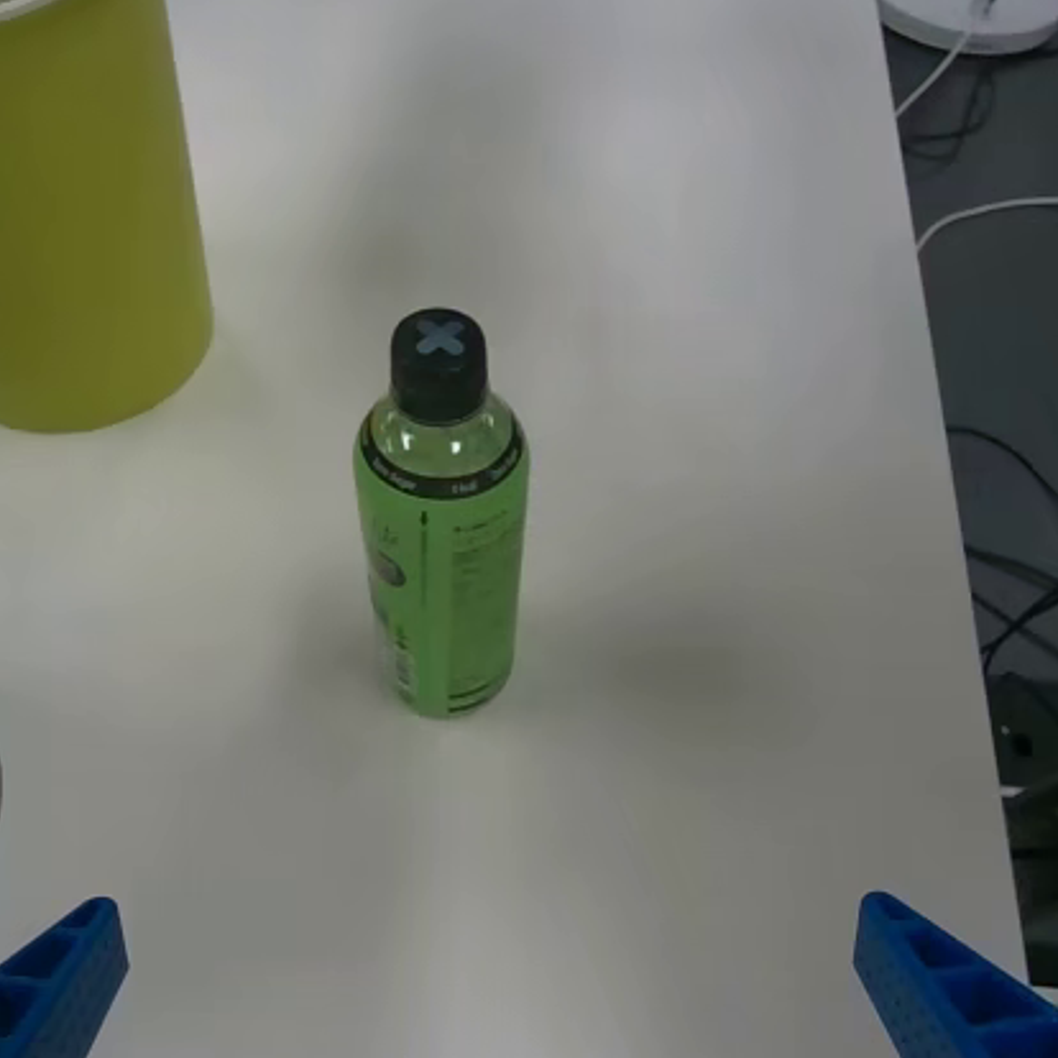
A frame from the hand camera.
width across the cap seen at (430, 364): 29 mm
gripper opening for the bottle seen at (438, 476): 58 mm
